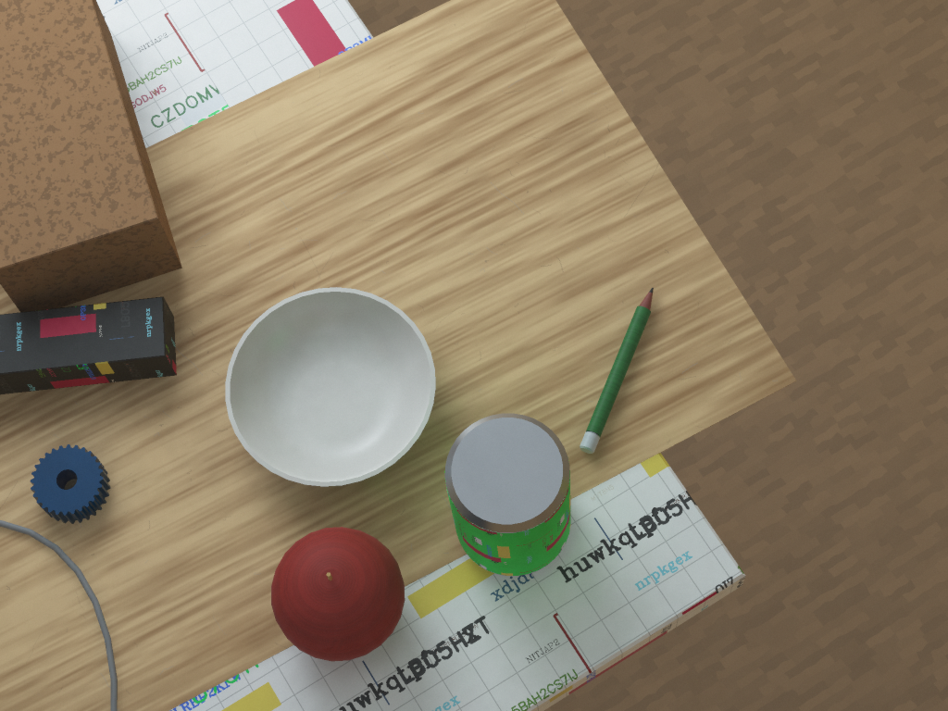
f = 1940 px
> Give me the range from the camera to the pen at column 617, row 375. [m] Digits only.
1.27
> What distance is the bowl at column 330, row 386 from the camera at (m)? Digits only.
1.28
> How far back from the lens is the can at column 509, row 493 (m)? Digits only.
1.14
